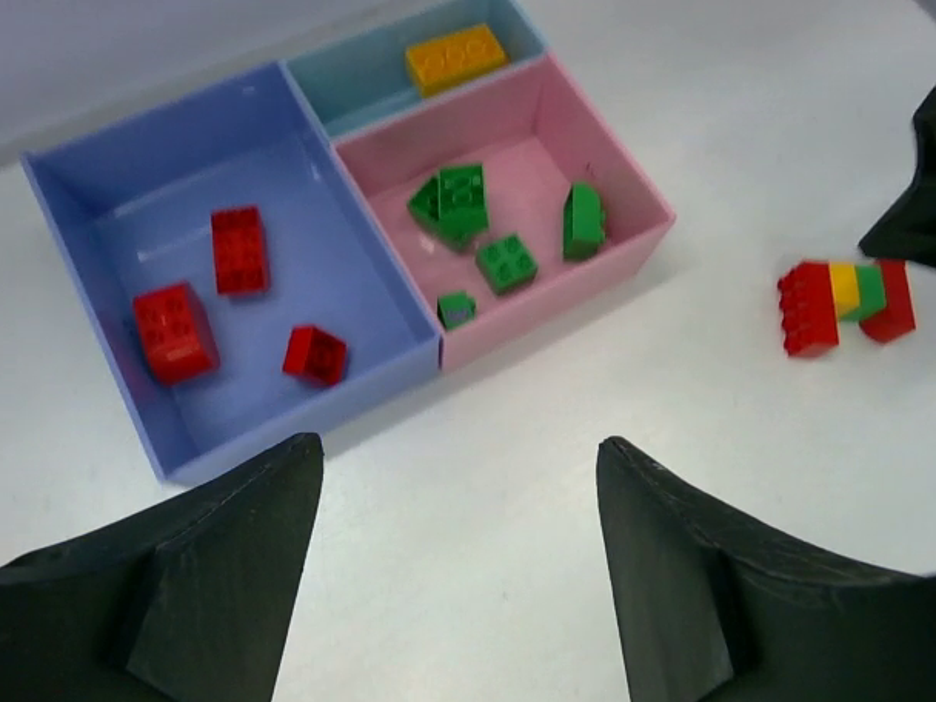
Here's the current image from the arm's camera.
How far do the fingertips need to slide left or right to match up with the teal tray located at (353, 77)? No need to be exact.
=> 9 cm to the left
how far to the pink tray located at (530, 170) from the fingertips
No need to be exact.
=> Roughly 36 cm
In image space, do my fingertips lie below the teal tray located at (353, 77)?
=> Yes
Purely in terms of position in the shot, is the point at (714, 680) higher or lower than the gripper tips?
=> Lower
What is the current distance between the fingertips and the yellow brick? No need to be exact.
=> Roughly 37 cm
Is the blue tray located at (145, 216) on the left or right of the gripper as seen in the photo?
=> Left
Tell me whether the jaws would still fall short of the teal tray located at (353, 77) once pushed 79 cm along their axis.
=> No
